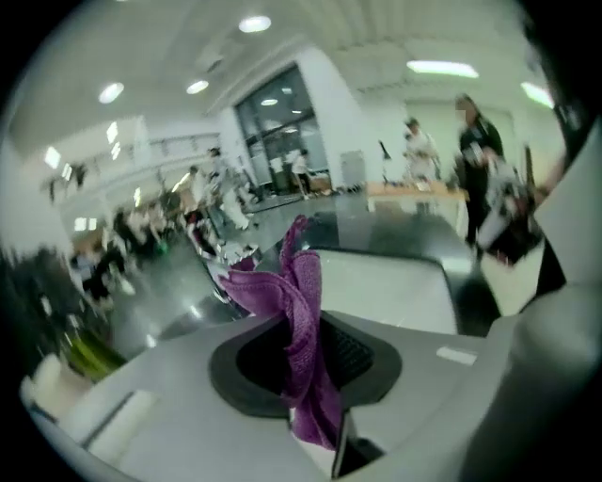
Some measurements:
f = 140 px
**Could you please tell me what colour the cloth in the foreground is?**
The cloth is purple.

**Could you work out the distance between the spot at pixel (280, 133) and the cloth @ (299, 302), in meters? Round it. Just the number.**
5.6

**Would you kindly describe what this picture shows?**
A wide-angle view from a gripper shows a purple cloth held up in front of the camera, with several people standing and working in a large, bright indoor room behind it.

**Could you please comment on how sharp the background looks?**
Blurry and lacking detail.

